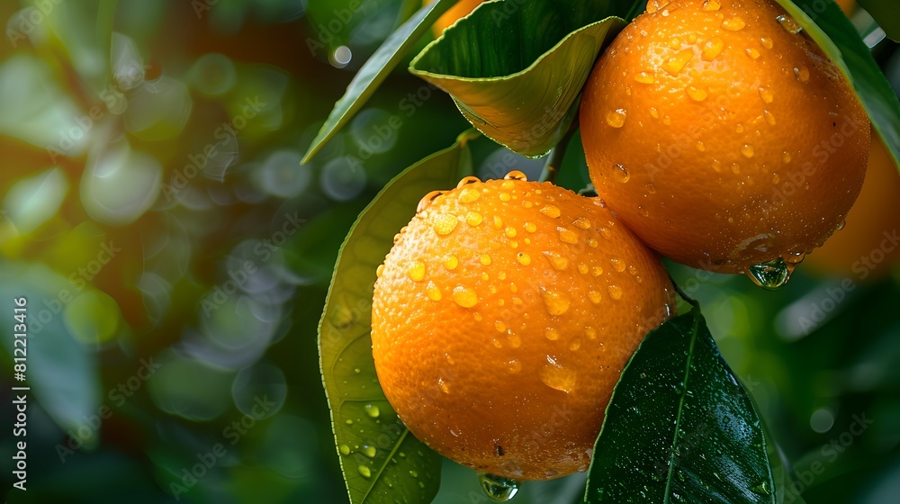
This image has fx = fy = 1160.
Jaw opening for the stem at [557, 156]?
=> ~0.4 centimeters
Width of the ripe orange at [512, 323] please.
=> ~7.0 centimeters
Please tell me the depth of the ripe orange at [512, 323] as seen from the camera.
=> ~27.0 centimeters
